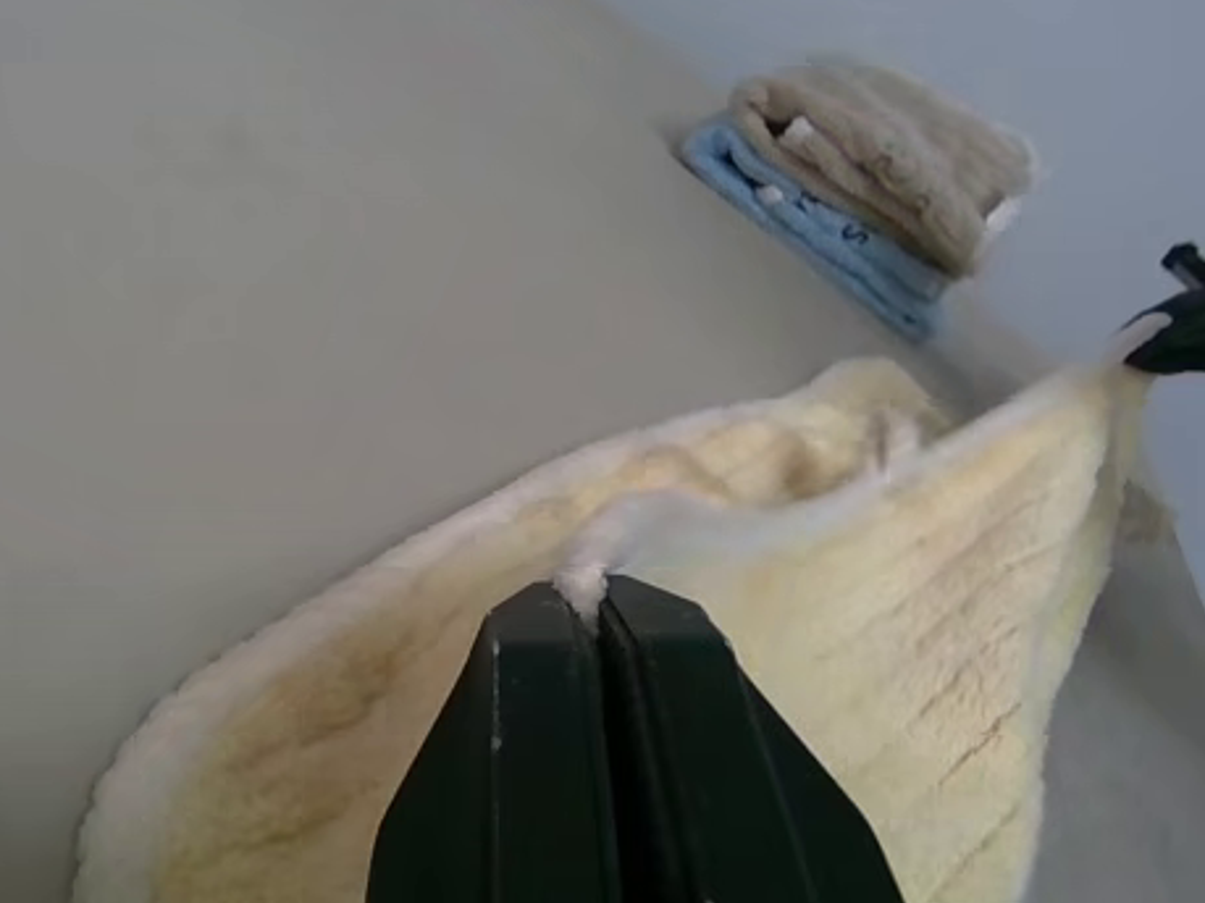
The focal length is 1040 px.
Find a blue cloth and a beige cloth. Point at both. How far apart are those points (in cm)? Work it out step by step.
Blue cloth: at (899, 287), depth ≈ 50.7 cm
Beige cloth: at (875, 143), depth ≈ 47.7 cm
Difference across the image ≈ 6.5 cm
Depth difference = 50.7 - 47.7 = 3.0 cm
Straight-line distance = sqrt(difference across the image^2 + depth difference^2) = sqrt(6.5^2 + 3.0^2) = 7.2 cm
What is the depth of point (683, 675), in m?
0.075
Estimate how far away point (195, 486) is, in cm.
17.3
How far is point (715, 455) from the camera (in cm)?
25.3
